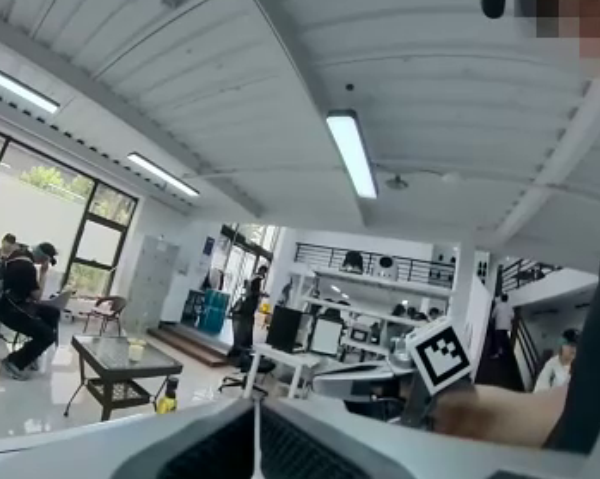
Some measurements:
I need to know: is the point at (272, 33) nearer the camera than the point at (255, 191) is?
Yep
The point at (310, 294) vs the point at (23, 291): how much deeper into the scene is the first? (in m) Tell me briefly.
Looks like 2.33 m.
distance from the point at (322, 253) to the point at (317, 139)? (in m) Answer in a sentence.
My estimate is 3.01 m.
